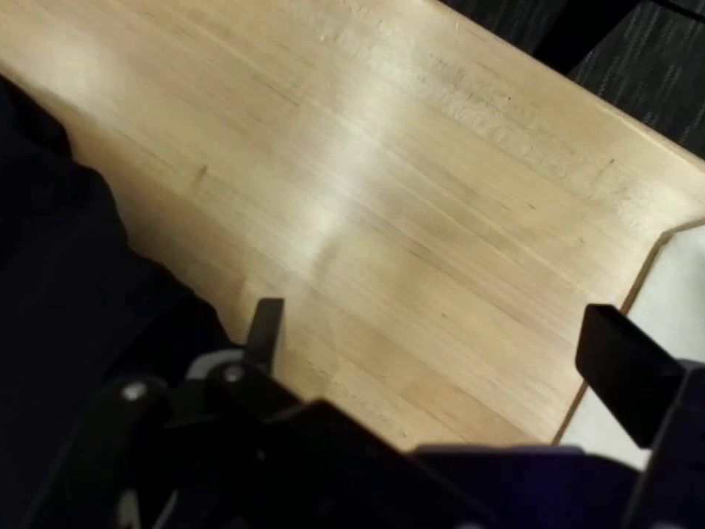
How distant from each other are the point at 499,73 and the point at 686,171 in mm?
114

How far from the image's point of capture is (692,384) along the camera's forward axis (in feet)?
0.383

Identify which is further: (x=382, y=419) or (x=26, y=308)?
(x=382, y=419)

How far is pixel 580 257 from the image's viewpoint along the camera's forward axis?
1.014 feet

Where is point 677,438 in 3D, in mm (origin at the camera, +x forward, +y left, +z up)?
(92, -55, -29)

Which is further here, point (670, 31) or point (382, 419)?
point (670, 31)

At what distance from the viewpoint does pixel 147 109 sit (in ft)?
1.123

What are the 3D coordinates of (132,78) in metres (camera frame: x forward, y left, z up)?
(0.342, 0.141, 0.120)

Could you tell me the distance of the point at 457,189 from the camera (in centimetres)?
31.6

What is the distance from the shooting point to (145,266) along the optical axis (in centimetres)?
29.9

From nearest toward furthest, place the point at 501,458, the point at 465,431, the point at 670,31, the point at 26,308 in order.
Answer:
the point at 501,458 < the point at 26,308 < the point at 465,431 < the point at 670,31

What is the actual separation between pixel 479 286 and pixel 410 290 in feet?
0.132

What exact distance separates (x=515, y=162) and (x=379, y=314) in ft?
0.390

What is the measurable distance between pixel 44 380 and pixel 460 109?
277 millimetres

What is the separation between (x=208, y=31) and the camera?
33.2cm

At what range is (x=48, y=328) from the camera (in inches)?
11.48

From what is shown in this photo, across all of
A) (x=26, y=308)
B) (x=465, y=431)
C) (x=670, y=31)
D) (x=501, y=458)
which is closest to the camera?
(x=501, y=458)

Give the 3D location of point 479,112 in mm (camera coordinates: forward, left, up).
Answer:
(311, -73, 87)

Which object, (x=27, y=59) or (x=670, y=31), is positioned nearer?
(x=27, y=59)

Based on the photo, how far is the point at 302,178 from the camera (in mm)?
330

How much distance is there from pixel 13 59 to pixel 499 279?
346 mm

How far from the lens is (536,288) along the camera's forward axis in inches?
12.37

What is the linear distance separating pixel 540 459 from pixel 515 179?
23.8 centimetres
